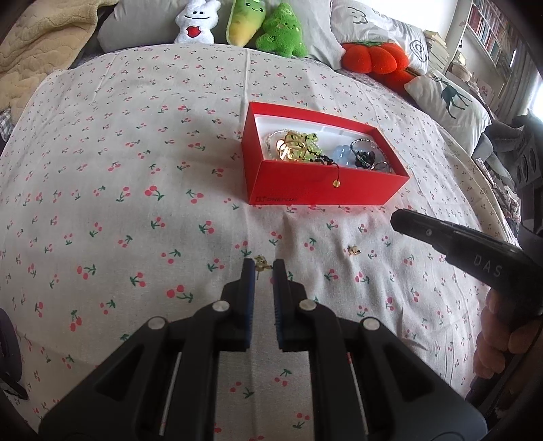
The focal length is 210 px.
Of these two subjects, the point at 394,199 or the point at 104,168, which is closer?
the point at 104,168

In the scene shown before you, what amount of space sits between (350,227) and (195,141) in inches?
7.37

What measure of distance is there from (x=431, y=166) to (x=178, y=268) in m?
0.513

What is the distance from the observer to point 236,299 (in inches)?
3.05

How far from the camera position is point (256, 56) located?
1.160 ft

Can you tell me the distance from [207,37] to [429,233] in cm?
63.5

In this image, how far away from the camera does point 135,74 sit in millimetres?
272

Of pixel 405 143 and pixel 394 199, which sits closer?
pixel 394 199

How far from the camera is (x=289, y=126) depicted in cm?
21.4

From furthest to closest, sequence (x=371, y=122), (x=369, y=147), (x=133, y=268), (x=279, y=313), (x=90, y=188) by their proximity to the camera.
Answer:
(x=371, y=122)
(x=369, y=147)
(x=90, y=188)
(x=133, y=268)
(x=279, y=313)

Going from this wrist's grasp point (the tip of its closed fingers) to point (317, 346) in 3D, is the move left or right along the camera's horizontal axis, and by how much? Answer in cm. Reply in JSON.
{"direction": "right", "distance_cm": 1.7}

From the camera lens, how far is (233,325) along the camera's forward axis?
0.066m

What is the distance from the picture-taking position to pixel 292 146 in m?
0.191

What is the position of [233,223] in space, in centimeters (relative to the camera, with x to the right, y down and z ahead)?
(-2.4, 0.8, 17.2)

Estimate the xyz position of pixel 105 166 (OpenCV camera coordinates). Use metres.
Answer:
(-0.162, -0.049, 0.167)

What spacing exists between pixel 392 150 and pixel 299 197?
0.145 meters

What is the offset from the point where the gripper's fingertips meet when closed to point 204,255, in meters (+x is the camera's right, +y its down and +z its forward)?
(-0.043, -0.003, 0.019)

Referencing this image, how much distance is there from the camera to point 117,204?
14.9 cm

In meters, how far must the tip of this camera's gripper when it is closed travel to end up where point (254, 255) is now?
0.031

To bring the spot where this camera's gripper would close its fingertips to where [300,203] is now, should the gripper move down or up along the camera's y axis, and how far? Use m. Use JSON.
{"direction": "up", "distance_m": 0.045}

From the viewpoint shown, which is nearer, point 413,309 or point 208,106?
point 413,309

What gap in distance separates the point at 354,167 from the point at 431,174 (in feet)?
0.976

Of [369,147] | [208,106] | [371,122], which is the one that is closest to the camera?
[369,147]

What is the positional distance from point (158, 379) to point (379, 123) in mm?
512

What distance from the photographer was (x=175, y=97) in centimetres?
25.6

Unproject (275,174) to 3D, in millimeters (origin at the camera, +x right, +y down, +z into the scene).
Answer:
(10, -31, 164)

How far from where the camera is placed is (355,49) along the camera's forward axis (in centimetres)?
58.1
